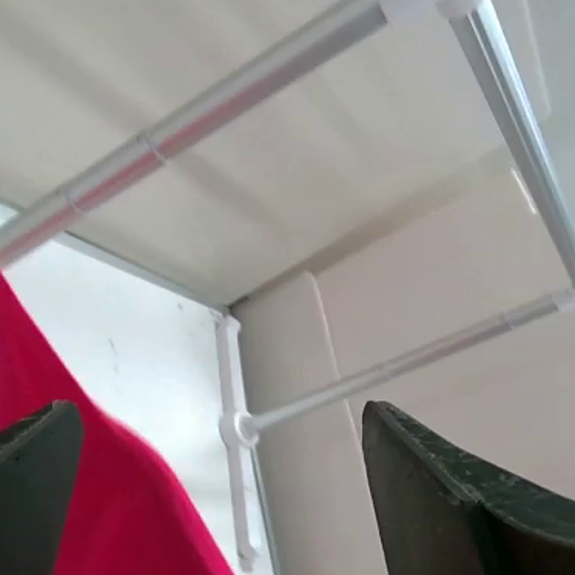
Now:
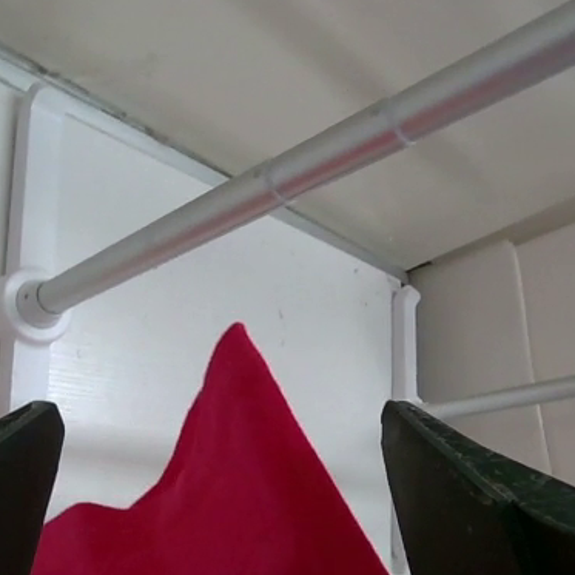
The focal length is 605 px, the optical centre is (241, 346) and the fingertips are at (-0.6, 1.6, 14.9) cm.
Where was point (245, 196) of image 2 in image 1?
[52, 211]
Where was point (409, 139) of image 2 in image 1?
[165, 157]
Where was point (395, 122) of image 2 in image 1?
[154, 145]
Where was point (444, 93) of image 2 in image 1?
[184, 122]
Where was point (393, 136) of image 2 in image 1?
[154, 156]
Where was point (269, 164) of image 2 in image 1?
[66, 185]
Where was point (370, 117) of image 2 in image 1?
[136, 144]
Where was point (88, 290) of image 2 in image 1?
out of view
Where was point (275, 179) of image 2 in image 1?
[72, 196]
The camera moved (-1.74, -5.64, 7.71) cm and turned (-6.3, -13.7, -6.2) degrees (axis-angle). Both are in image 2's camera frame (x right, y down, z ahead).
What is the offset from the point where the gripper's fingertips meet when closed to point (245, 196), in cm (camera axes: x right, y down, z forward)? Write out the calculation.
Match in image 1: (52, 211)
Lens distortion: small
Without the rotation = (52, 211) rotated by (6.3, 13.7, 6.2) degrees = (218, 134)
Shift in y = 134 - 196 = -62 px
Pixels from centre = 134 - 346 = -212 px
Depth = (focal length * move down - pixels from centre * move ahead) / shift = (605 * (-5.64) - (-212) * 7.71) / (-62) = (-3412.2 - (-1634.52)) / (-62) = -1777.68 / (-62) = 28.7 cm
Right of the camera = (x - centre x) * depth / focal length = (245 - 241) * 28.7 / 605 = 0.2 cm
Down from the camera = (y - centre y) * depth / focal length = (196 - 346) * 28.7 / 605 = -7.1 cm
Offset = (right, down, depth) - fingertips = (0.2, -7.1, 28.7) - (-0.6, 1.6, 14.9) = (0.8, -8.7, 13.8) cm
Between the fingers? no
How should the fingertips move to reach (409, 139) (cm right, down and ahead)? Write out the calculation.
Match in image 1: (165, 157)
Lens distortion: small
Without the rotation = (165, 157) rotated by (6.3, 13.7, 6.2) degrees = (336, 81)
Shift in x = 336 - 409 = -73 px
Pixels from centre = 336 - 241 = 95 px
Depth = (focal length * move right - pixels from centre * move ahead) / shift = (605 * (-1.74) - 95 * 7.71) / (-73) = (-1052.7 - 732.45) / (-73) = -1785.15 / (-73) = 24.5 cm
Right of the camera = (x - centre x) * depth / focal length = (409 - 241) * 24.5 / 605 = 6.8 cm
Down from the camera = (y - centre y) * depth / focal length = (139 - 346) * 24.5 / 605 = -8.4 cm
Offset = (right, down, depth) - fingertips = (6.8, -8.4, 24.5) - (-0.6, 1.6, 14.9) = (7.4, -10.0, 9.6) cm
Between the fingers? no
